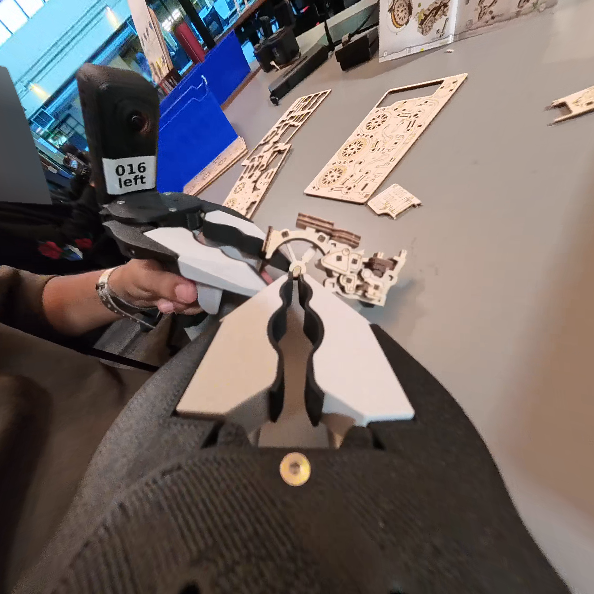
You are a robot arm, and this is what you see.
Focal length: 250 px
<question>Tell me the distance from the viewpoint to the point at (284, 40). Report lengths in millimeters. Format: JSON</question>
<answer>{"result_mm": 608}</answer>
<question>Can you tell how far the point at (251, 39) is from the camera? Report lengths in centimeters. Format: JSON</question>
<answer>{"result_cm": 246.8}</answer>
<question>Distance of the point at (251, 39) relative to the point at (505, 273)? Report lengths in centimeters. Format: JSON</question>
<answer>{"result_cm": 349.1}</answer>
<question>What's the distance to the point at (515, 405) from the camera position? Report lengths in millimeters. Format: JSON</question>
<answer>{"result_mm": 110}</answer>
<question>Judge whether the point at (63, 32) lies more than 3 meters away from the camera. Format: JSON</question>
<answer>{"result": true}</answer>
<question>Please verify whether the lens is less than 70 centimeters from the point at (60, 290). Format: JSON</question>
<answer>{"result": true}</answer>
